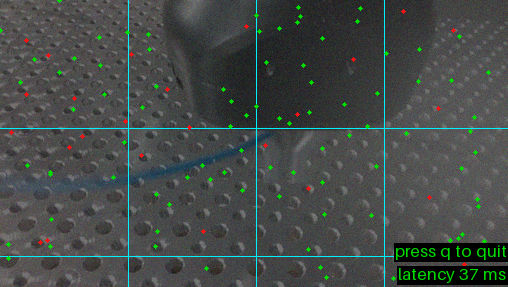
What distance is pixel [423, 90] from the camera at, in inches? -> about 11.4 inches
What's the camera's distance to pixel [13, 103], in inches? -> about 10.0 inches
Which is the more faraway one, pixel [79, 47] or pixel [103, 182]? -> pixel [79, 47]
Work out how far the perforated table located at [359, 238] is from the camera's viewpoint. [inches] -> about 7.7 inches
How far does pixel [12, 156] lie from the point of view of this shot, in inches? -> about 8.7 inches
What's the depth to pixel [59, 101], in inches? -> about 10.2 inches
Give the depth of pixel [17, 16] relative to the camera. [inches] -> about 13.0 inches
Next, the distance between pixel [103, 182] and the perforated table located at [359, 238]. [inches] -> about 5.8 inches
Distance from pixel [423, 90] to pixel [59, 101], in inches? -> about 10.8 inches
